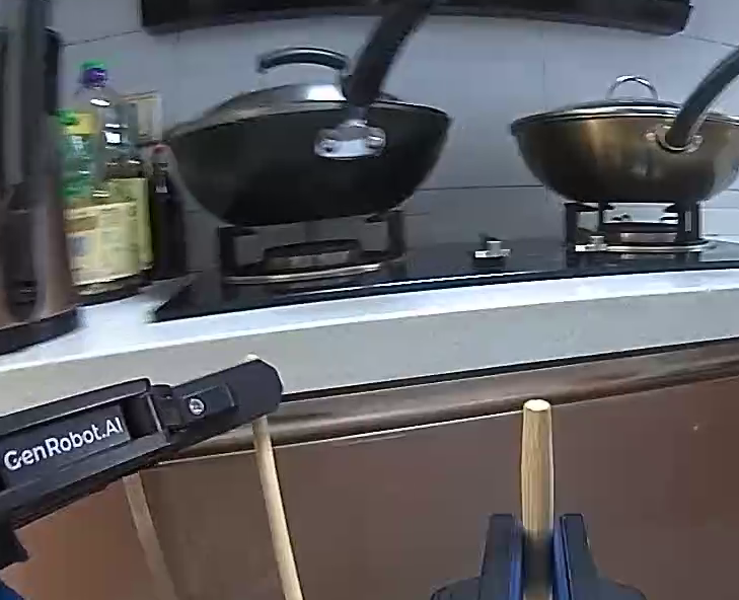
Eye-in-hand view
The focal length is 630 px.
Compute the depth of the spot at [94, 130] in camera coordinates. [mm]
665 mm.

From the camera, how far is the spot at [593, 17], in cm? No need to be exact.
92 cm.

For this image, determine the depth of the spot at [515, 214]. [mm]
1010 mm.

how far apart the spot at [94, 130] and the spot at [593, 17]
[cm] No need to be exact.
78 cm.

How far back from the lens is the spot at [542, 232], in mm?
1020 mm.

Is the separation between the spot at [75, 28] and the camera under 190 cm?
Yes.

